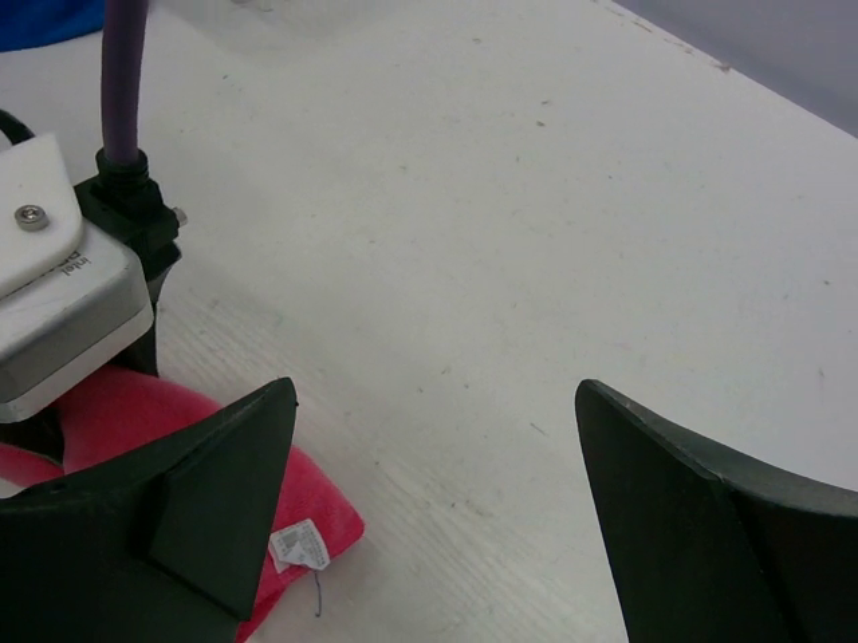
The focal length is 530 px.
Which way is the blue towel at (48, 26) from the gripper, left or right?
Looks like left.
Estimate how far from the lens the blue towel at (48, 26) is.
Estimated at 38.7 cm.
What lateral correction lines the TCP up with the pink towel at (121, 409)?
12.5 cm to the left, roughly.
How far does the hand need to go straight ahead to be even with the pink towel at (121, 409)?
It's 2.6 cm.
